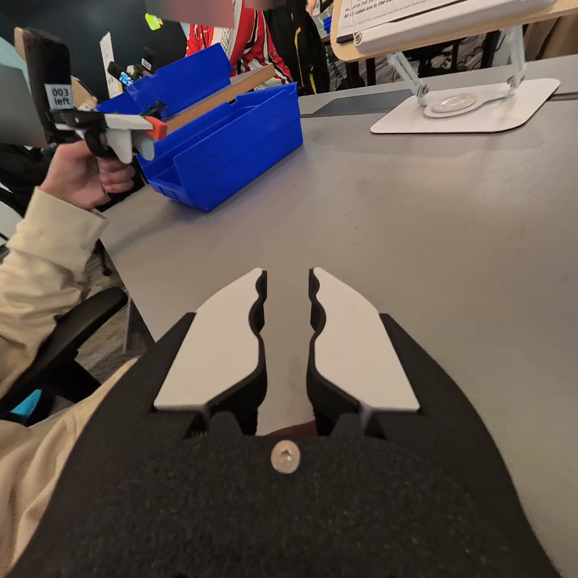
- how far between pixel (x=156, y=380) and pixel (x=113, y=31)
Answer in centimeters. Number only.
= 441.4
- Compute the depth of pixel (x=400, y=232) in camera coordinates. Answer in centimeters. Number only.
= 25.8
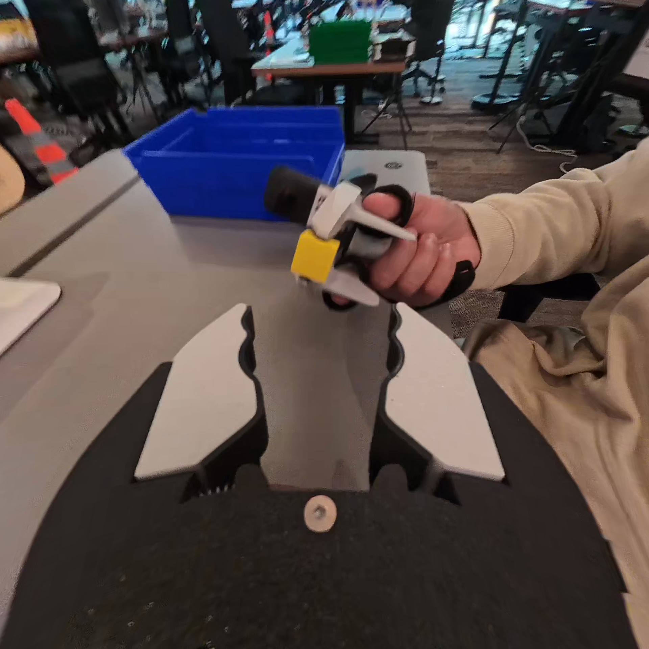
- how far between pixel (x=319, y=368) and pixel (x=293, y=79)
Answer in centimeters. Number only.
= 174.7
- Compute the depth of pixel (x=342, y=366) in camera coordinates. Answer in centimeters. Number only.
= 27.1
